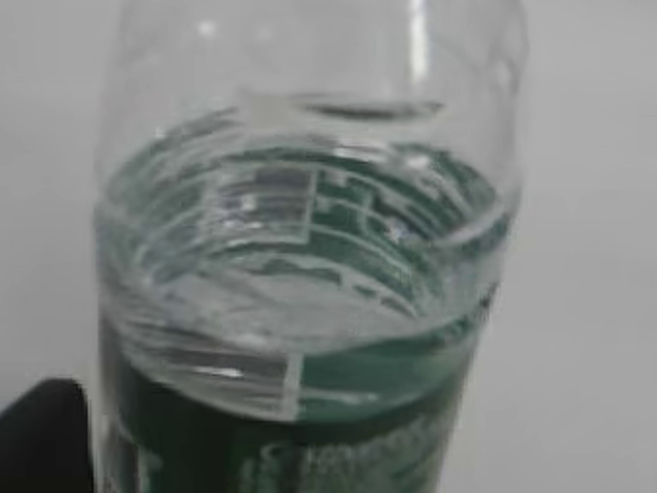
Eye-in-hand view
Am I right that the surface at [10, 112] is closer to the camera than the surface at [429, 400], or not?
no
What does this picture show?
A blurry close-up shows a transparent bottle with a green label and pale lettering against a plain grey-white background, with a dark shape at the lower left edge.
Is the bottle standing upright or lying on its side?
The bottle is standing upright.
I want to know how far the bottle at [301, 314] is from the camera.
12.5 centimeters
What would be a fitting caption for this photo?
A clear plastic bottle with a green label, seen up close.
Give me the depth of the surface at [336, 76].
35.3 centimeters
